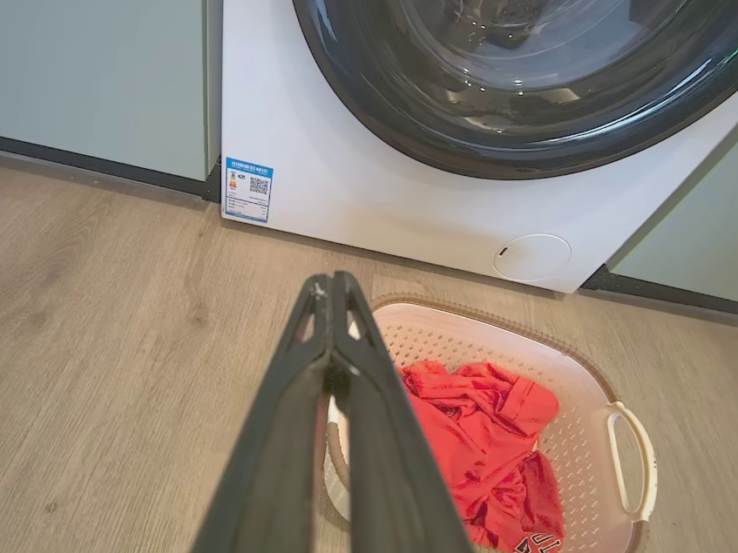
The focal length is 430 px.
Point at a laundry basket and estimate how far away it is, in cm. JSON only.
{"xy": [446, 333], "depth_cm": 50.1}
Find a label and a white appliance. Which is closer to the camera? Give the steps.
Label: at (249, 179), depth: about 61.1 cm
White appliance: at (655, 40), depth: about 41.5 cm
Compare the depths: 41.5 < 61.1
Answer: white appliance
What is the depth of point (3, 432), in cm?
43.8
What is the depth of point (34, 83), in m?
0.545
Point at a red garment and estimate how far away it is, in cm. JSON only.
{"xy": [485, 410], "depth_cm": 47.9}
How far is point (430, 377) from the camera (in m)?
0.497
